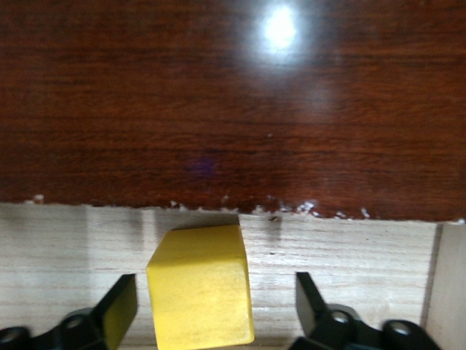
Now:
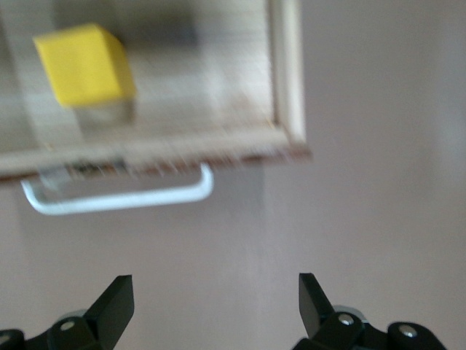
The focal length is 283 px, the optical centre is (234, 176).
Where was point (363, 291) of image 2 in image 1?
out of view
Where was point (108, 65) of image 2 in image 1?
[246, 308]
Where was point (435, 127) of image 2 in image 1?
out of view
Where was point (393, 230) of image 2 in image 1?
out of view
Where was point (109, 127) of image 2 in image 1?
hidden
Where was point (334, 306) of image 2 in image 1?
on the gripper
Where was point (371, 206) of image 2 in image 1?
out of view
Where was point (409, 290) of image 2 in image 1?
out of view
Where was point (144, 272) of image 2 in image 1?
out of view
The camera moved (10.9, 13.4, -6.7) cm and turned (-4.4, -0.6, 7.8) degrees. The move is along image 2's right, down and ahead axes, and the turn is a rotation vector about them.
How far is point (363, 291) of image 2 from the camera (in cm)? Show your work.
Match in image 1: out of view, so can't triangulate
Depth ≈ 44.4 cm
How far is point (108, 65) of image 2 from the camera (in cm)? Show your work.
Match in image 1: (246, 308)
Lens distortion: small
Corrected for the turn = (246, 308) rotated by (4.4, 0.6, -7.8) degrees = (264, 280)
Shift in y = 280 - 65 = 215 px
Pixels from centre = 280 - 176 = 104 px
Depth = (focal length * move down - pixels from centre * move ahead) / shift = (283 * 13.4 - 104 * (-6.7)) / 215 = (3792.2 - (-696.8)) / 215 = 4489 / 215 = 20.9 cm
